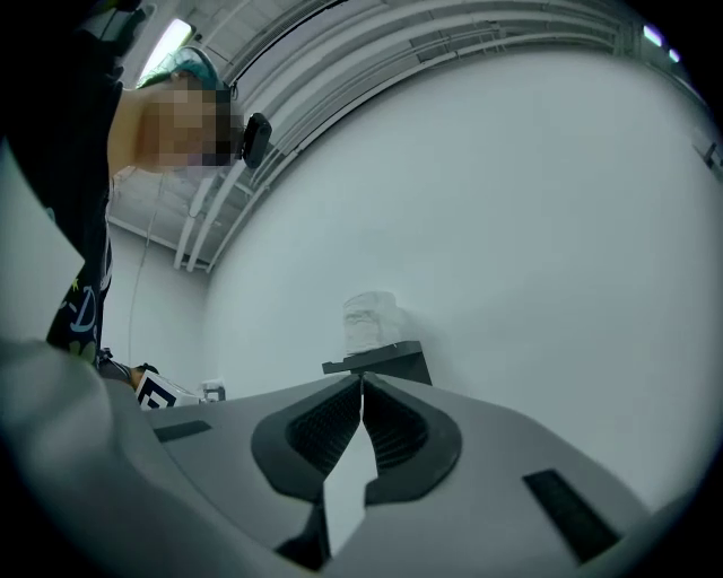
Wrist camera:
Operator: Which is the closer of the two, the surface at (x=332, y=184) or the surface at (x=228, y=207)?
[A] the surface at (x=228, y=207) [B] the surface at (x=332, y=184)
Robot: [B]
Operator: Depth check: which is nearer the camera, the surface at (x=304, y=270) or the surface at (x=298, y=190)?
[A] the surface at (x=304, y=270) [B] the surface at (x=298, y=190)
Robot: [A]
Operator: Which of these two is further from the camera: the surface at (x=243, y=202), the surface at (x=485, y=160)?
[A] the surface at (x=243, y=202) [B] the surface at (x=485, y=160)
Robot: [A]
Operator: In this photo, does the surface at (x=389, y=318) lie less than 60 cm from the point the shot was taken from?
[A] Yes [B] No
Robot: [A]
